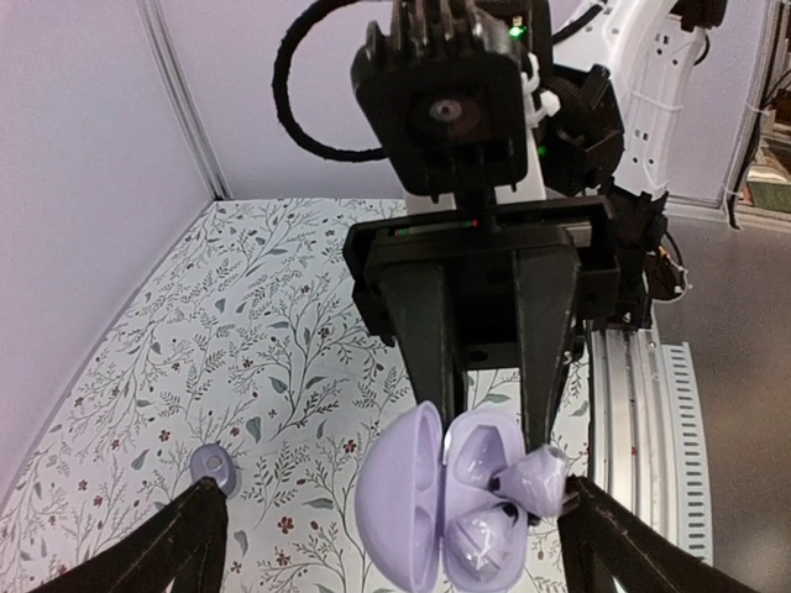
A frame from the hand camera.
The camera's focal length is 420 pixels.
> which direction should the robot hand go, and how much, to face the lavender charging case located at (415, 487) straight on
Right by 0.005 metres / up by 0.014 metres
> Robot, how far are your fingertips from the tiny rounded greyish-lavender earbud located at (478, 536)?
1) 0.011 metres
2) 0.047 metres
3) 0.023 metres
3
